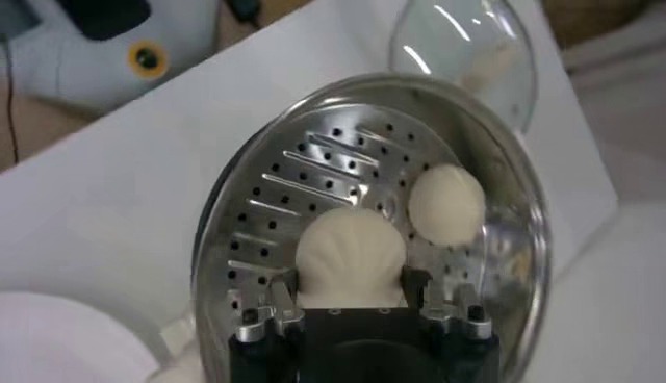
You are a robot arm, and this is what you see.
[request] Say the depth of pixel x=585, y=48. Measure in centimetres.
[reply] 111.2 cm
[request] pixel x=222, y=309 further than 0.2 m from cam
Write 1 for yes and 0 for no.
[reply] 1
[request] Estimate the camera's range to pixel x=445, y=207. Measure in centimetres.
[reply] 30.0 cm
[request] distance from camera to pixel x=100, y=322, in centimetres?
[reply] 35.1 cm
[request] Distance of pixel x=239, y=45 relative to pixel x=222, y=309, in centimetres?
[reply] 31.4 cm
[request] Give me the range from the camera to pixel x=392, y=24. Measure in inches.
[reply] 19.5 in
